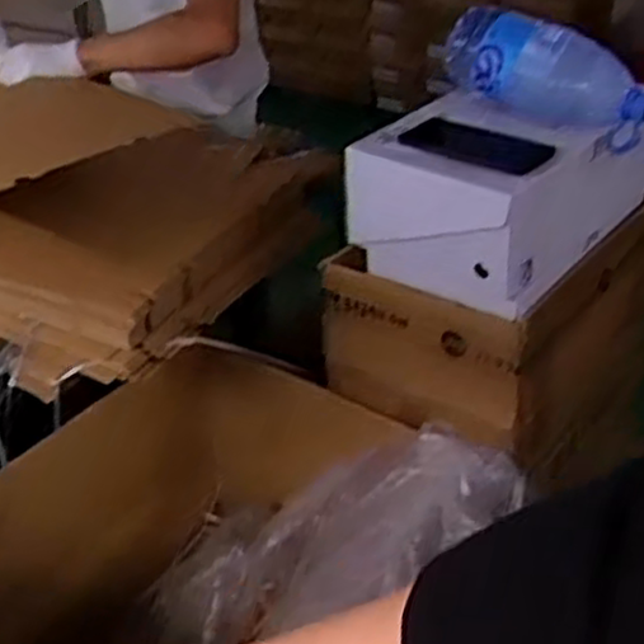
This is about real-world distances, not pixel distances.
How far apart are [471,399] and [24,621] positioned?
0.630 meters

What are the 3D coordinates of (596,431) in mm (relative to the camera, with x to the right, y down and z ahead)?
(373, 149, 1265)

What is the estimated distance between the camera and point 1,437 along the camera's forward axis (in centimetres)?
108.0

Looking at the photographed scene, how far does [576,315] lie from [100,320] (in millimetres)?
556

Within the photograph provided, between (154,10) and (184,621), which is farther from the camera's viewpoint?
(154,10)

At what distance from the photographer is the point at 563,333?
1.096m

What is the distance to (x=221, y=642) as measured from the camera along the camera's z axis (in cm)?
119.6

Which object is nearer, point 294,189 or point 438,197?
point 438,197

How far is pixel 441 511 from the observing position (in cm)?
101.6

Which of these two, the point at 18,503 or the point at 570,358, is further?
the point at 18,503

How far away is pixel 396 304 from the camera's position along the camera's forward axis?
107.5 cm

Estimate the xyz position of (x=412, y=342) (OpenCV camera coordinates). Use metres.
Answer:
(0.104, 0.023, 1.071)

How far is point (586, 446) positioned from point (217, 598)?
524 mm

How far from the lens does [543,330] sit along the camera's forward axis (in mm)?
1040

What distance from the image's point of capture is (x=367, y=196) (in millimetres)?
1007

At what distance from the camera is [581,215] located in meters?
1.029

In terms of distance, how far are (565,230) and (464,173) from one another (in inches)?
5.61

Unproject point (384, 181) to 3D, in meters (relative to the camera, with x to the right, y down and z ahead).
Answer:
(0.067, -0.151, 0.994)

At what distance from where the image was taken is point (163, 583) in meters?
1.301

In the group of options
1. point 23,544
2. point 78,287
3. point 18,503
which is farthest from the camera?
point 18,503

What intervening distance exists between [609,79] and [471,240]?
0.283 metres

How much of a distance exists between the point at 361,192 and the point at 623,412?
55.3 cm

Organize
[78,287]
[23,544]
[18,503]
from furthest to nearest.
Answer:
[18,503], [23,544], [78,287]
